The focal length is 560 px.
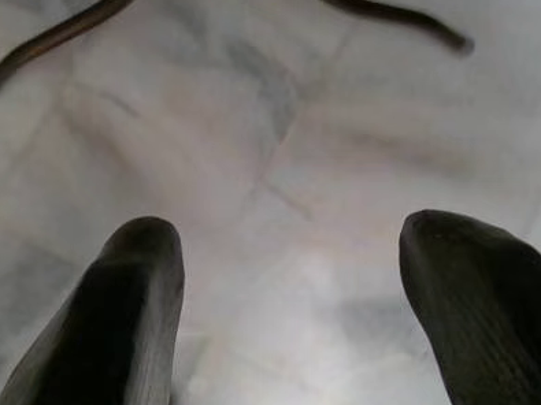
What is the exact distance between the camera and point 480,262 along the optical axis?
76 millimetres

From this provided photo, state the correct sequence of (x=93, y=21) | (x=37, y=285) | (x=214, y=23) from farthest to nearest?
(x=214, y=23)
(x=37, y=285)
(x=93, y=21)

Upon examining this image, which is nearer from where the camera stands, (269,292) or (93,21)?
(93,21)

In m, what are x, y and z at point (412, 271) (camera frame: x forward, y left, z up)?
(0.100, -0.025, -0.012)

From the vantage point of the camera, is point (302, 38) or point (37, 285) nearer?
point (37, 285)

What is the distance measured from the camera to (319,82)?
2.365ft

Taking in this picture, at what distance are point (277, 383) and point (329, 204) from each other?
22.3cm

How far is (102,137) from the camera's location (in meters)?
0.68

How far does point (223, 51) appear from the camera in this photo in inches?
28.19

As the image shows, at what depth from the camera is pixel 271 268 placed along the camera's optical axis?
673 mm

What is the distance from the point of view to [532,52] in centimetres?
81.2

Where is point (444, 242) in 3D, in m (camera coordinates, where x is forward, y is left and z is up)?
(0.087, -0.026, -0.006)

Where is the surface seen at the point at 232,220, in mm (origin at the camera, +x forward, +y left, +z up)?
(679, 48, -23)

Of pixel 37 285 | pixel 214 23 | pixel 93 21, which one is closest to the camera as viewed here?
pixel 93 21

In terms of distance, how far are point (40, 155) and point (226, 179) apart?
0.23 m

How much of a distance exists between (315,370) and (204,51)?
421mm

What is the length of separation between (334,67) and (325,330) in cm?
33.5

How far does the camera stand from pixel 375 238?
69.1 cm

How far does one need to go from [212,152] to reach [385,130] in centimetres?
22.3

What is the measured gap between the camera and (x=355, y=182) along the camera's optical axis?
702 mm

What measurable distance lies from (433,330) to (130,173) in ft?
2.04

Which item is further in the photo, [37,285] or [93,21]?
[37,285]

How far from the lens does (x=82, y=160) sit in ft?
2.22
